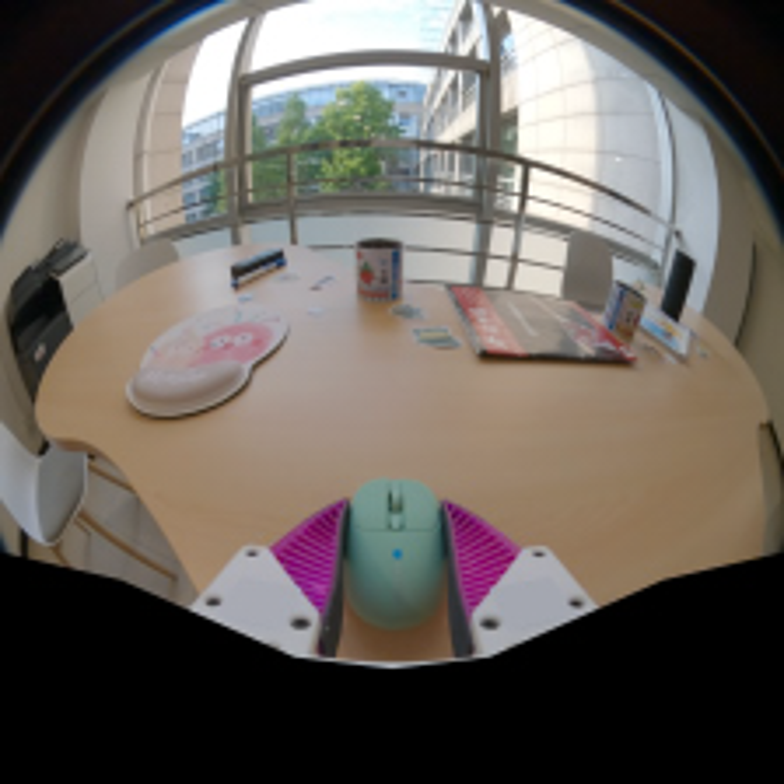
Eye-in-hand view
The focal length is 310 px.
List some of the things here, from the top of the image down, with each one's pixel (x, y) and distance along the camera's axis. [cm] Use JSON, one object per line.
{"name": "white chair", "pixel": [589, 260], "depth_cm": 119.2}
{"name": "small can", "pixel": [379, 264], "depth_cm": 41.1}
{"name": "small can", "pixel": [624, 306], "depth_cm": 39.7}
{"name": "red magazine", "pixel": [505, 323], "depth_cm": 40.2}
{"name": "pink mouse pad", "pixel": [190, 369], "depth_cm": 28.9}

